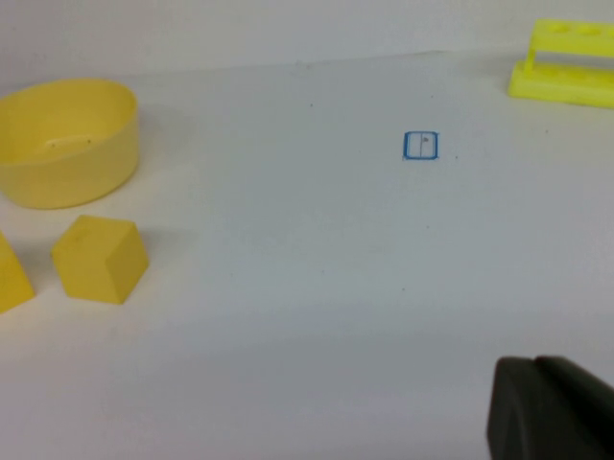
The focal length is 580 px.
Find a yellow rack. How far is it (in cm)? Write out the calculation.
Location: (535, 80)
Endpoints: (560, 101), (567, 22)
Size in the image = √((567 − 560)² + (101 − 22)²) = 79 px
True size ≈ 6.9 cm
Distance from the camera = focal length × true size / size in the image = 580 × 6.9 / 79 = 50.7 cm
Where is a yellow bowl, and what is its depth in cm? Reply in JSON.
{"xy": [69, 131], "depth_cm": 49.9}
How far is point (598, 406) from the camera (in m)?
0.09
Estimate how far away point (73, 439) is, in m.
0.29
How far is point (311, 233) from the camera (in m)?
0.40
